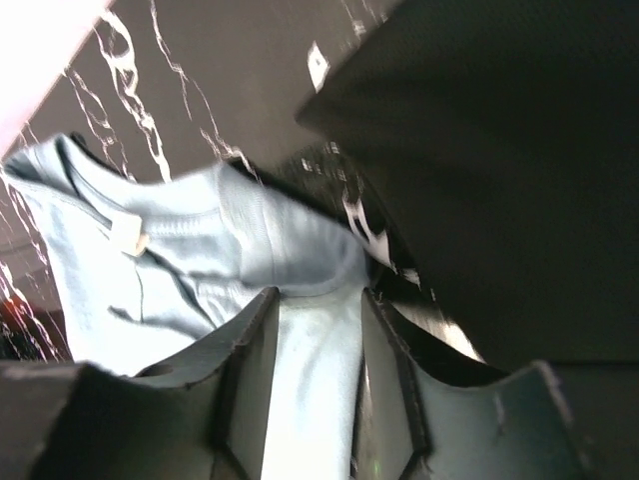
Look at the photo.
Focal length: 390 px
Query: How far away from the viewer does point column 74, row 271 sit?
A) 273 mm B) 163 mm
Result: A
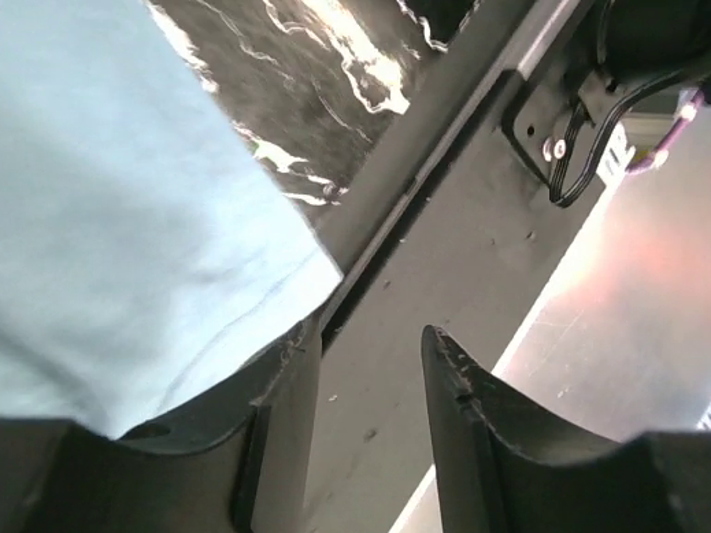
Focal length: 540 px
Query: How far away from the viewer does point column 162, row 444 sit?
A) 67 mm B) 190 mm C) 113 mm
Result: A
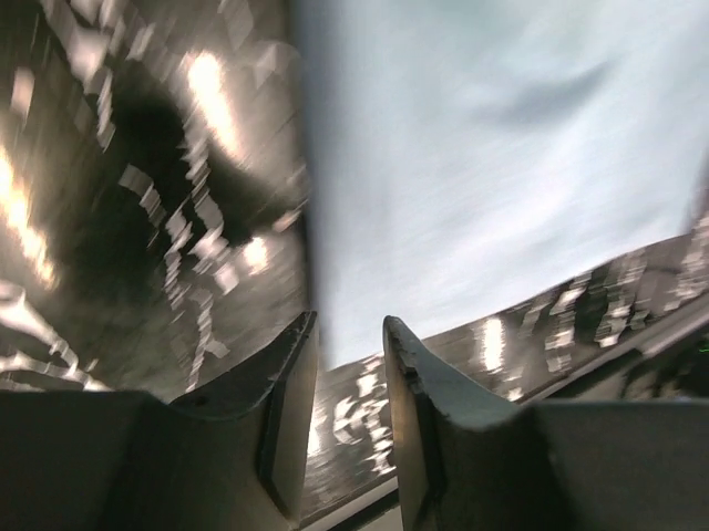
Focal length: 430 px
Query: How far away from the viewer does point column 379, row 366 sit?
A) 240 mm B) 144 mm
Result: A
